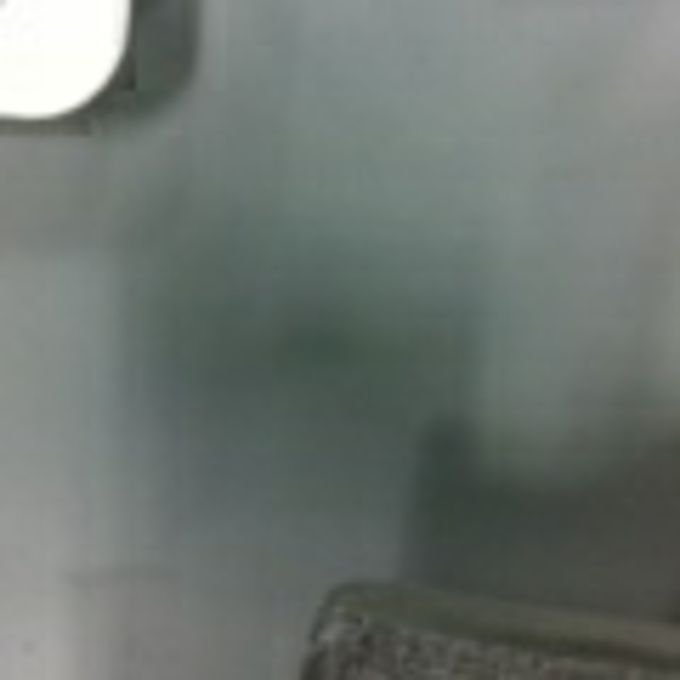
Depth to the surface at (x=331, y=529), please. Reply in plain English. Seen from the camera, the surface at (x=331, y=529) lies at a depth of 21.6 cm.
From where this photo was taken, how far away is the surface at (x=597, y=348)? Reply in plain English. The image puts the surface at (x=597, y=348) at a depth of 20.9 cm.
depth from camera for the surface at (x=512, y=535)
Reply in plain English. The range from the camera to the surface at (x=512, y=535) is 21.8 cm.
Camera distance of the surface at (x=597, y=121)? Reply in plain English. Relative to the camera, the surface at (x=597, y=121) sits at a depth of 19.8 cm.
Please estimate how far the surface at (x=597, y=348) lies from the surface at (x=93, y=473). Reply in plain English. As the crow flies, the surface at (x=597, y=348) to the surface at (x=93, y=473) is 12.7 cm.
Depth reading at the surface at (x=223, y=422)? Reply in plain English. In camera coordinates, the surface at (x=223, y=422) has a depth of 20.9 cm.
